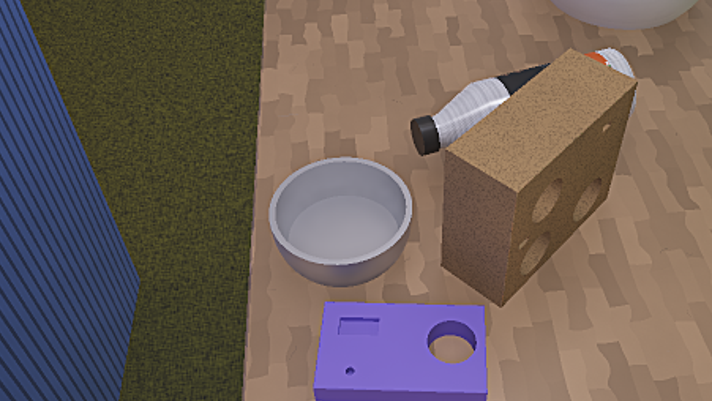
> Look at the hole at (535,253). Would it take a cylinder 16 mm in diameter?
Yes
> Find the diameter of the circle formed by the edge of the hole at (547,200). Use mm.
33
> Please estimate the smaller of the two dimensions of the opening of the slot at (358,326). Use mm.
13
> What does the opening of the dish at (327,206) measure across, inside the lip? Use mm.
92
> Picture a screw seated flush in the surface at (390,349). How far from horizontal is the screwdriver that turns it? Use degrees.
90
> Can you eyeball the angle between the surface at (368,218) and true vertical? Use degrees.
90
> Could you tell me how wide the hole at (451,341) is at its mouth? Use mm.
31
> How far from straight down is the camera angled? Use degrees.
42
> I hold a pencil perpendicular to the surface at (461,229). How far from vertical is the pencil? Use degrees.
90
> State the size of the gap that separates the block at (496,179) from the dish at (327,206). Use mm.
24
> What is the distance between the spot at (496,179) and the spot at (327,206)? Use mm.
180
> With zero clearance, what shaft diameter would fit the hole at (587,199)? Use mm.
37
